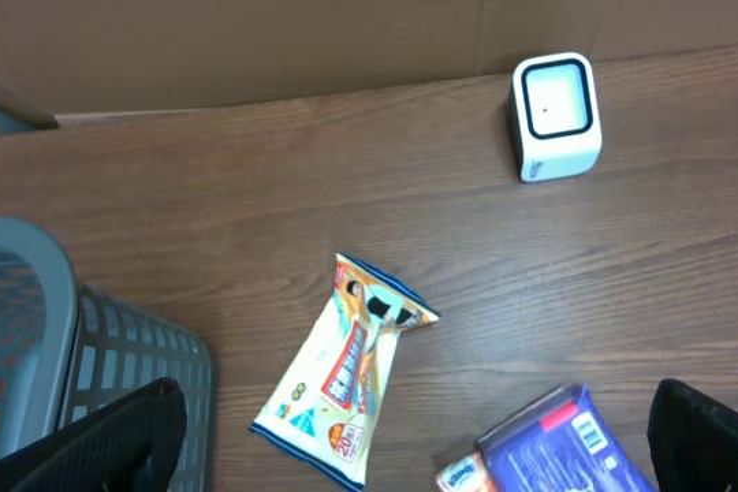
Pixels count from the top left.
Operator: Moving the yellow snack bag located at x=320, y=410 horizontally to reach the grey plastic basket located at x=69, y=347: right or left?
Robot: left
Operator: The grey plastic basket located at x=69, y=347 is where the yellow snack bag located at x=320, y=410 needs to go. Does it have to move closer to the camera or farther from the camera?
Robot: closer
